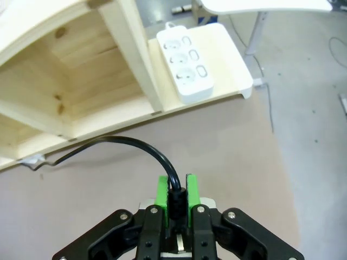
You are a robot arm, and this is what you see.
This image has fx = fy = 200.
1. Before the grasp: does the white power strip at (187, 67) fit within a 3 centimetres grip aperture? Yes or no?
no
